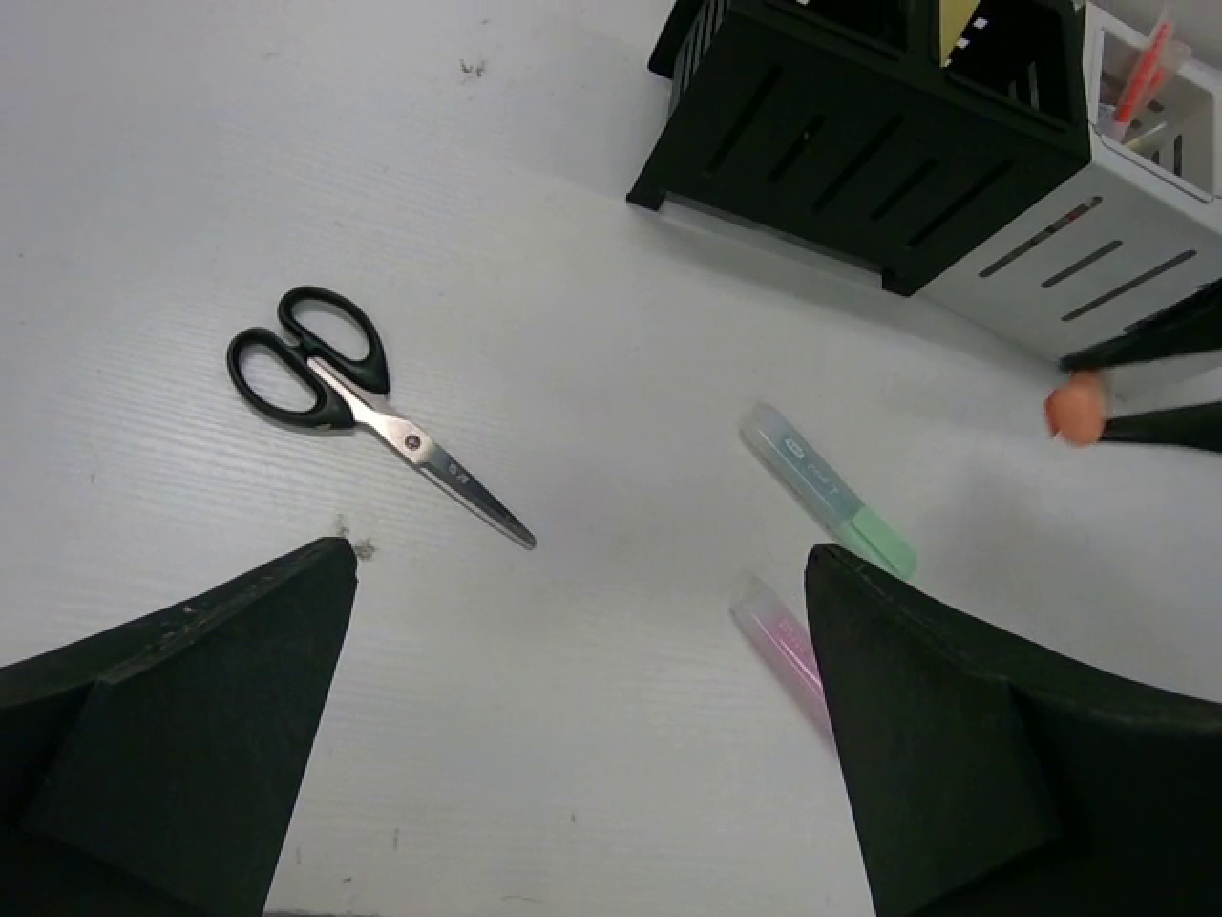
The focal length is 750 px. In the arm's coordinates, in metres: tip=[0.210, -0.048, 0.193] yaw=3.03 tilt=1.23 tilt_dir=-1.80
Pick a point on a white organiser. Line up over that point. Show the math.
White organiser: at (1121, 243)
Going straight down, the gripper lands at: (453, 643)
Error right in the picture: about 0.314 m
Error up in the picture: about 0.202 m
Picture right, in the arm's axes = (cos(yaw), sin(yaw)) = (cos(3.03), sin(3.03)) = (-0.994, 0.111)
Picture up, in the arm's axes = (-sin(yaw), cos(yaw)) = (-0.111, -0.994)
Move = error right * picture right + error up * picture up = 0.314 * (-0.994, 0.111) + 0.202 * (-0.111, -0.994) = (-0.335, -0.166) m
New position = tip + move = (0.210, -0.048) + (-0.335, -0.166) = (-0.125, -0.214) m
Distance to move = sqrt((-0.335)^2 + (-0.166)^2) = 0.374 m
Lined up to begin with (within 0.02 m)? 0.374 >= 0.02, so no
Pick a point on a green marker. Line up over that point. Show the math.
Green marker: at (770, 434)
Going straight down, the gripper lands at: (453, 643)
Error right in the picture: about 0.153 m
Error up in the picture: about 0.110 m
Picture right, in the arm's axes = (cos(yaw), sin(yaw)) = (cos(3.03), sin(3.03)) = (-0.994, 0.111)
Picture up, in the arm's axes = (-sin(yaw), cos(yaw)) = (-0.111, -0.994)
Move = error right * picture right + error up * picture up = 0.153 * (-0.994, 0.111) + 0.110 * (-0.111, -0.994) = (-0.164, -0.092) m
New position = tip + move = (0.210, -0.048) + (-0.164, -0.092) = (0.046, -0.140) m
Distance to move = sqrt((-0.164)^2 + (-0.092)^2) = 0.188 m
Lined up to begin with (within 0.02 m)? 0.188 >= 0.02, so no
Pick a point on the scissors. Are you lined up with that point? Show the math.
Scissors: at (350, 386)
Going straight down, the gripper lands at: (453, 643)
Error right in the picture: about -0.054 m
Error up in the picture: about 0.110 m
Picture right, in the arm's axes = (cos(yaw), sin(yaw)) = (cos(3.03), sin(3.03)) = (-0.994, 0.111)
Picture up, in the arm's axes = (-sin(yaw), cos(yaw)) = (-0.111, -0.994)
Move = error right * picture right + error up * picture up = -0.054 * (-0.994, 0.111) + 0.110 * (-0.111, -0.994) = (0.041, -0.115) m
New position = tip + move = (0.210, -0.048) + (0.041, -0.115) = (0.251, -0.163) m
Distance to move = sqrt(0.041^2 + (-0.115)^2) = 0.122 m
Lined up (within 0.02 m)? 0.122 >= 0.02, so no
